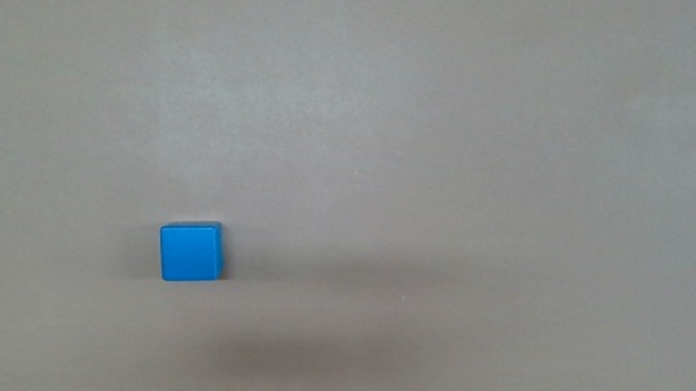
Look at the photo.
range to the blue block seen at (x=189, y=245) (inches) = 19.3
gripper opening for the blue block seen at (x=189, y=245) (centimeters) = 5.5
